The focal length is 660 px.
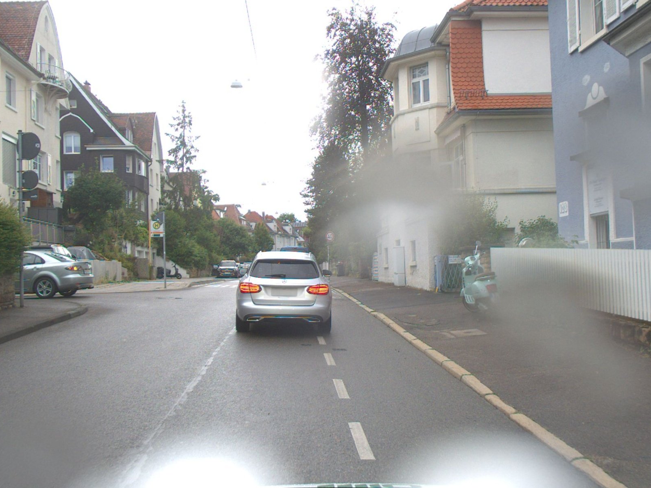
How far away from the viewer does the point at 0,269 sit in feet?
43.9

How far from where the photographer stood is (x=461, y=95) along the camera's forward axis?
2146 cm

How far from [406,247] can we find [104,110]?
160 feet

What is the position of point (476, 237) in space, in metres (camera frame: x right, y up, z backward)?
(4.62, 0.20, -20.07)

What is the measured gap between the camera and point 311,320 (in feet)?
36.9

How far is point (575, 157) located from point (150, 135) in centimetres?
5931

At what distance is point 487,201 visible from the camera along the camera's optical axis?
21.5m

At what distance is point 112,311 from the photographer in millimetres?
15202

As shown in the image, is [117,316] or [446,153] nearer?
[117,316]

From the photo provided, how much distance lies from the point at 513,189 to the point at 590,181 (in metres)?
7.64

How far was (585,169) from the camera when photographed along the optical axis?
14119 mm

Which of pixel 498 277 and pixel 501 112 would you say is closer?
pixel 498 277

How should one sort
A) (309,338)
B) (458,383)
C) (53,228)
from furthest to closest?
(53,228), (309,338), (458,383)

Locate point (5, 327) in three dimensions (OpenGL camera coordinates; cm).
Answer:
(-548, -137, -1134)

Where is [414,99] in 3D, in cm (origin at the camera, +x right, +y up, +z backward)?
(346, 537, -2543)

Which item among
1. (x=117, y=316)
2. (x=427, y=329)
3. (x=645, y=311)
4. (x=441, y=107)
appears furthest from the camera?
(x=441, y=107)

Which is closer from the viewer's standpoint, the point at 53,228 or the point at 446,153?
the point at 446,153

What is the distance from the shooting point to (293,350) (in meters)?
10.0

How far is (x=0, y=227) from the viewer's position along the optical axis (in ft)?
43.5

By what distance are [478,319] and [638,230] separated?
12.0 feet

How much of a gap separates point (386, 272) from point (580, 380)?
74.1 feet

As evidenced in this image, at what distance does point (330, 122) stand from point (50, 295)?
17.7 meters

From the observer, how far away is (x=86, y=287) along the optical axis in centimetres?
2001
